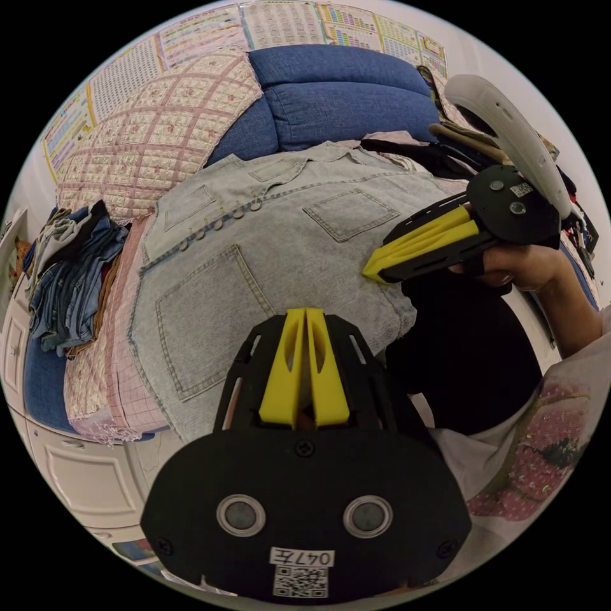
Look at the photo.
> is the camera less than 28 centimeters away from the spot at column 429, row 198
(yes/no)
No
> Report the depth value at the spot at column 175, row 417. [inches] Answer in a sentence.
From the viewpoint of this photo, the spot at column 175, row 417 is 8.3 inches away.
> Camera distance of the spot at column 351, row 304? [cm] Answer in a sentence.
Relative to the camera, the spot at column 351, row 304 sits at a depth of 25.8 centimeters.
